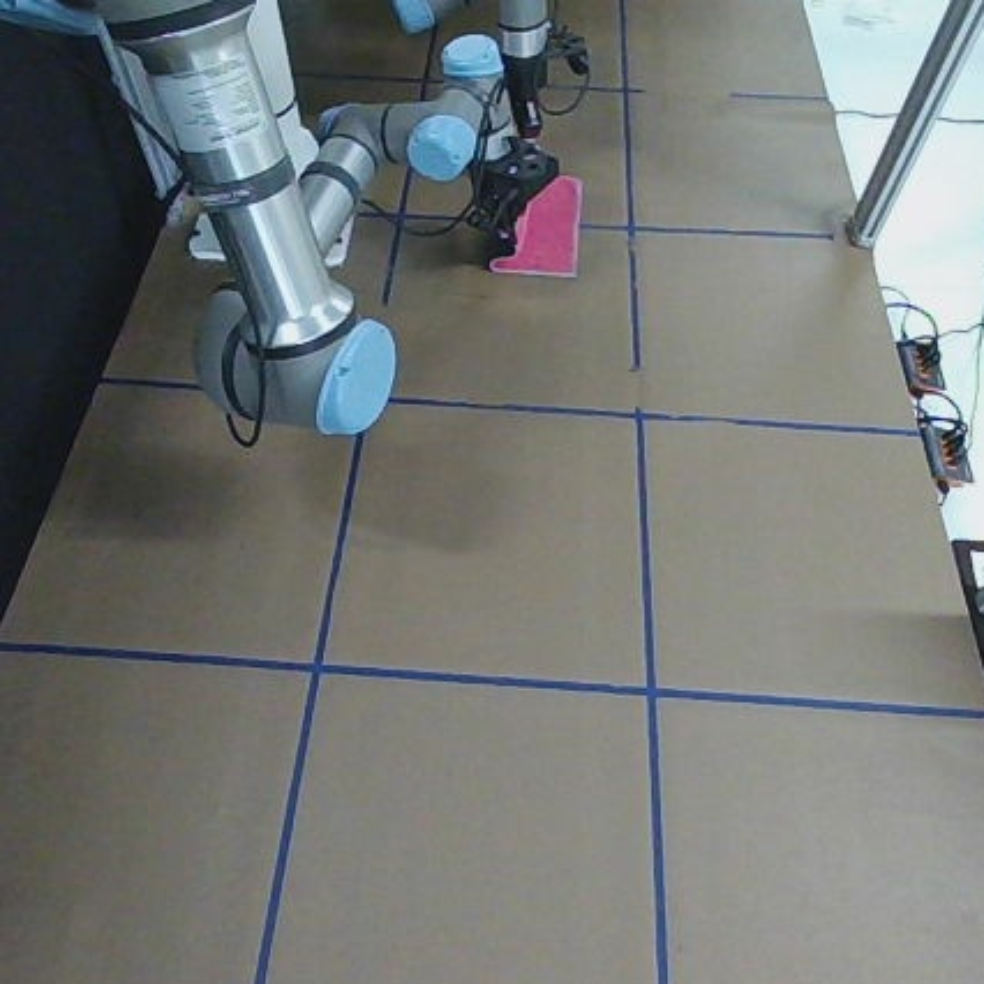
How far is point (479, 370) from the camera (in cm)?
128.0
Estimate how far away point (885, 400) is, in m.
1.252
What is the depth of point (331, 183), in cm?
103.8
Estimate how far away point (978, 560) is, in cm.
114.2
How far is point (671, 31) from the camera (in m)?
1.818
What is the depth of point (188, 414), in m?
1.236
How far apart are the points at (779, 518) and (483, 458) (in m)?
0.406
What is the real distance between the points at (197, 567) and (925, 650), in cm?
91.0
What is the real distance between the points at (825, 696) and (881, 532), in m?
0.246
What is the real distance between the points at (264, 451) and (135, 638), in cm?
29.8
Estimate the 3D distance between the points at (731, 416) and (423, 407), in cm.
44.6
